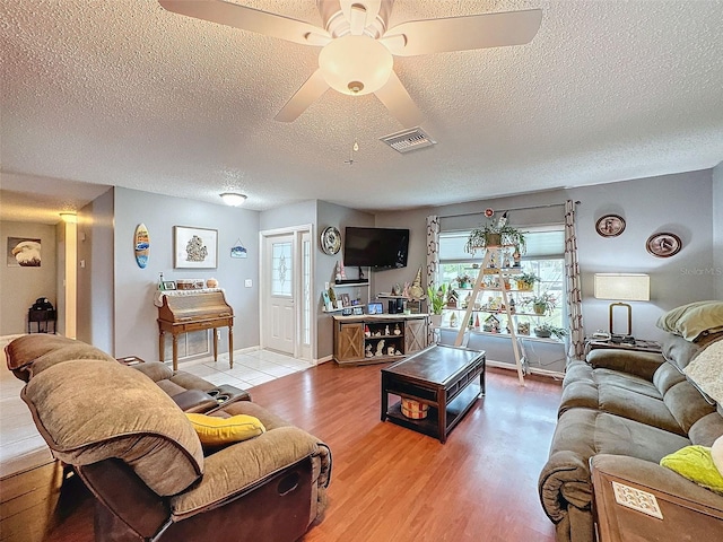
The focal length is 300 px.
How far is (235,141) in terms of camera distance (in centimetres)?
244

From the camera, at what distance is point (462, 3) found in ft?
3.97

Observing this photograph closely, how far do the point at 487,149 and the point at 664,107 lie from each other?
1094 millimetres

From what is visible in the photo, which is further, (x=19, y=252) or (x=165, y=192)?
(x=19, y=252)

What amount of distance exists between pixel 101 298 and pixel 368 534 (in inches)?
178

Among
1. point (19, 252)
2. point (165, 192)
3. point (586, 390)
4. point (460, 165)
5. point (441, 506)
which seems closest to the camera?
point (441, 506)

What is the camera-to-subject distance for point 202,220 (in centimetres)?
462

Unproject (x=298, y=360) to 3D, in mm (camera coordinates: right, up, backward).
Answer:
(-978, -1400, -4703)

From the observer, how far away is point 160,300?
13.2 ft

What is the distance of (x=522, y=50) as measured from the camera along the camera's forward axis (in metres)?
1.44

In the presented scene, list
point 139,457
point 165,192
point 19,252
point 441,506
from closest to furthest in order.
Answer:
point 139,457
point 441,506
point 165,192
point 19,252

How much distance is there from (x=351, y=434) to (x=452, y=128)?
8.55 ft

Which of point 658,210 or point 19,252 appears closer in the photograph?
point 658,210

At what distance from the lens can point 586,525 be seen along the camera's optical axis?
138 centimetres

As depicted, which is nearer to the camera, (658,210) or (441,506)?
(441,506)

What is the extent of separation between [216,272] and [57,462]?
9.72ft

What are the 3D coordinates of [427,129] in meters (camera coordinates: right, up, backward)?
(0.49, 1.05, -2.24)

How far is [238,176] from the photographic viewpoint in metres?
3.34

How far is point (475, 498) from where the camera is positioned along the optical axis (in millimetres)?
1876

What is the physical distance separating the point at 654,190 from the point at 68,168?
249 inches

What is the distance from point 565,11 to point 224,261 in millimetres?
4863

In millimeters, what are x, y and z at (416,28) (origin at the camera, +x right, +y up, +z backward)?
(195, 861, -1071)

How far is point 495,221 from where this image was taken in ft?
14.7
